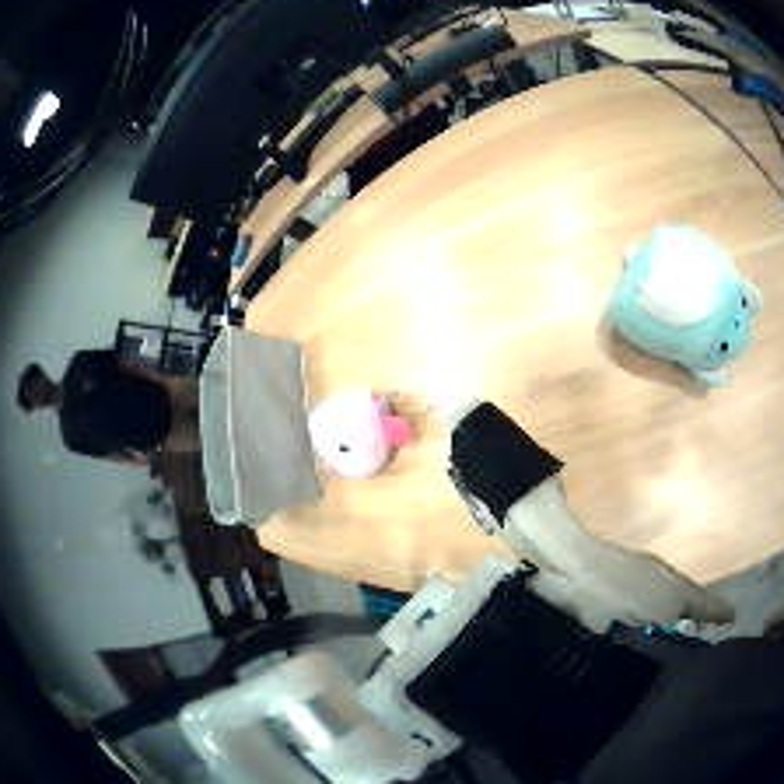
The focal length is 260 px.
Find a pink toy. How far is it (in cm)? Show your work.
Position in the image: (358, 432)
Endpoints: (323, 400), (388, 465)
Apparent span = sqrt((388 - 323)^2 + (465 - 400)^2) = 92 px
Physical span: about 11.5 cm
Distance = focal length * physical span / apparent span = 260 * 11.5 / 92 = 32.5 cm
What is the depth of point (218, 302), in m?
2.095
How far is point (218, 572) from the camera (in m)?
1.488
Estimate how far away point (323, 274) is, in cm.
51.4
